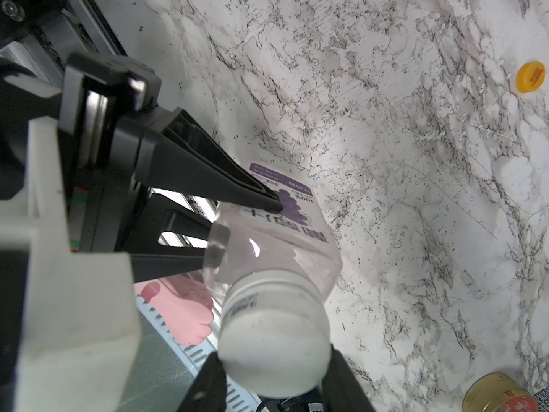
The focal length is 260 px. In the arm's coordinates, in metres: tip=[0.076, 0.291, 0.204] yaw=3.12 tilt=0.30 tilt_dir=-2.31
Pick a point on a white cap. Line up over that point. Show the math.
White cap: at (272, 341)
Spot straight below the gripper: (247, 226)
Offset right in the picture ≈ -0.005 m (measured in the arm's xy plane; from this camera angle, the point appears right of the landing spot)
Offset up in the picture ≈ 0.020 m (measured in the arm's xy plane; from this camera angle, the point appears below the landing spot)
Picture right, in the arm's axes = (cos(yaw), sin(yaw)) = (cos(3.12), sin(3.12)) = (-1.000, 0.022)
Picture up, in the arm's axes = (-sin(yaw), cos(yaw)) = (-0.022, -1.000)
Move = offset right × picture right + offset up × picture up = -0.005 × (-1.000, 0.022) + 0.020 × (-0.022, -1.000) = (0.005, -0.020) m
New position = tip + move = (0.076, 0.291) + (0.005, -0.020) = (0.081, 0.271) m
Distance to move = √(0.005² + (-0.020)²) = 0.021 m
Lined up before the move (within 0.02 m)? 0.021 ≥ 0.02, so no
